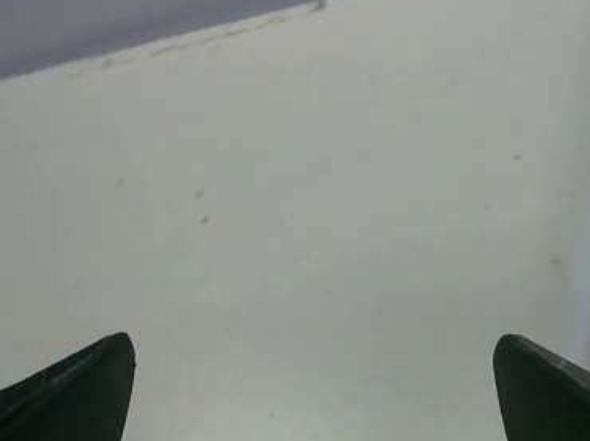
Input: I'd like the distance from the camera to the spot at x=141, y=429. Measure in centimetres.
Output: About 46.3 centimetres.
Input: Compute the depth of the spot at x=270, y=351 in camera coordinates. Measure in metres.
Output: Its depth is about 0.447 metres.
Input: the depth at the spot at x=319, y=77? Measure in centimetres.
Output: Its depth is about 53.8 centimetres.
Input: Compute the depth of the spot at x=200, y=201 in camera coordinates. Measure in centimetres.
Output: Around 53.3 centimetres.
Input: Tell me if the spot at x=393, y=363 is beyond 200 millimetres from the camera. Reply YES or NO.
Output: YES
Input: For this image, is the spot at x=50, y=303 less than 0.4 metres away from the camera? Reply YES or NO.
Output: NO
